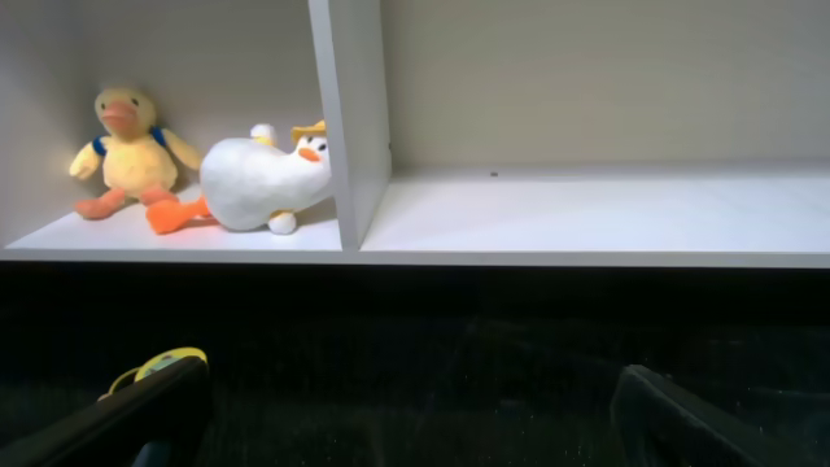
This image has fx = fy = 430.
the yellow duck at <126, 148> ahead of fingertips along the gripper's pointing direction: 32.2 cm
the yellow duck at <126, 148> lateral side relative to the gripper: left
